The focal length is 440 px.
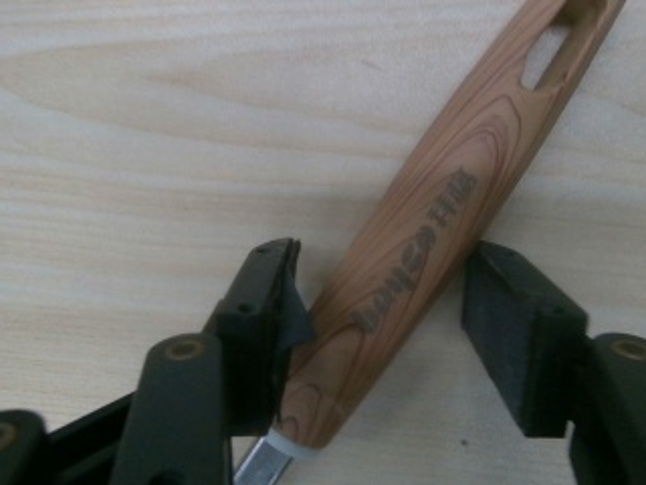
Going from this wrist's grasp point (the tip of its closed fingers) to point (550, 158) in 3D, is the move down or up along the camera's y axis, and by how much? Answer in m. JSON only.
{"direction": "up", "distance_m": 0.028}

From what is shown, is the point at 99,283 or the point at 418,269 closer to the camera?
the point at 418,269

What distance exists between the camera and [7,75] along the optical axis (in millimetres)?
132

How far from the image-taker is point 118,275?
138 mm

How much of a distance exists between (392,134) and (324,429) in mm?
74

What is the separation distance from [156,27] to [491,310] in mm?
113

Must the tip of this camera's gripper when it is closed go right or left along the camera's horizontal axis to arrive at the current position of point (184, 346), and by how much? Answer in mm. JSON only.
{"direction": "left", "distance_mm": 35}

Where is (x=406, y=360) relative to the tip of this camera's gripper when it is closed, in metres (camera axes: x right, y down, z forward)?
(0.011, 0.027, 0.013)

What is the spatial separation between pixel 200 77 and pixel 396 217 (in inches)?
2.81

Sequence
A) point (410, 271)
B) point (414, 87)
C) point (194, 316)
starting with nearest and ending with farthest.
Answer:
1. point (410, 271)
2. point (414, 87)
3. point (194, 316)

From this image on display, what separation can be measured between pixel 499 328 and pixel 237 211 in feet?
0.256

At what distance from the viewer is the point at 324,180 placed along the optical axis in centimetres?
12.0

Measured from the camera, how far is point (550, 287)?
0.243ft

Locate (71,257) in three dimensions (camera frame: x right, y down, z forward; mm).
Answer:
(-78, 5, 140)

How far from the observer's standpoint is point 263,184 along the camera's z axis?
4.88 inches

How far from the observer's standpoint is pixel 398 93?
113 mm

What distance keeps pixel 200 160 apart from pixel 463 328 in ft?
0.276

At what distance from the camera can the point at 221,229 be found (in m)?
0.129

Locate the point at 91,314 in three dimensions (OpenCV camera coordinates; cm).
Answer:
(-7.3, 2.3, 14.2)

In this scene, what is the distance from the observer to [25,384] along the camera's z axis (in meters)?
0.152

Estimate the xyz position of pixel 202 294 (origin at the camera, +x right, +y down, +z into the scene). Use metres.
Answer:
(-0.036, 0.015, 0.133)

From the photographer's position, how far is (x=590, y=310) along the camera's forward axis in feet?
0.372

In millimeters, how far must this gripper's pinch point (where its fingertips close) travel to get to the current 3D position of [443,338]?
31

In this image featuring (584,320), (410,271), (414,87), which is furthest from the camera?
(414,87)

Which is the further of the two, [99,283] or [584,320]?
[99,283]

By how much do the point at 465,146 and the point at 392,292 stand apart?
0.032 metres

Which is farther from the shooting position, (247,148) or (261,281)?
(247,148)
